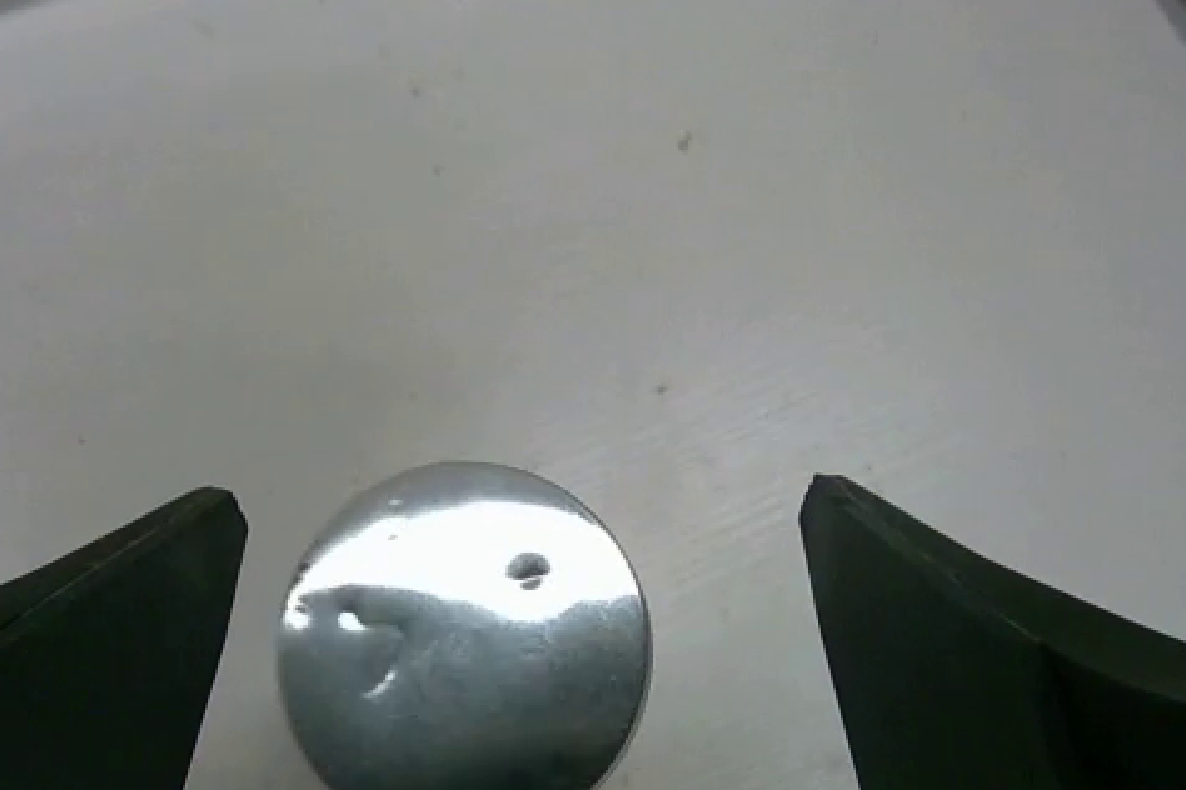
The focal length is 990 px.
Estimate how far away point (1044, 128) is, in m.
0.344
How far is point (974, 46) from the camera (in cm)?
35.5
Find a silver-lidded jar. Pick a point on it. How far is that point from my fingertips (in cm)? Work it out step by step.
Where the fingertips would meet: pixel (519, 506), depth ≈ 14.9 cm
Silver-lidded jar: pixel (466, 643), depth ≈ 14.9 cm
Forward = object depth - fingertip depth = 14.9 - 14.9 = 0.0 cm
Right of the fingertips ≈ -0.8 cm
Down from the fingertips ≈ 2.1 cm
Total distance = √(forward² + right² + down²) = √(0.0² + (-0.8)² + 2.1²) = 2.2 cm
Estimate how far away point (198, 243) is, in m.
0.330
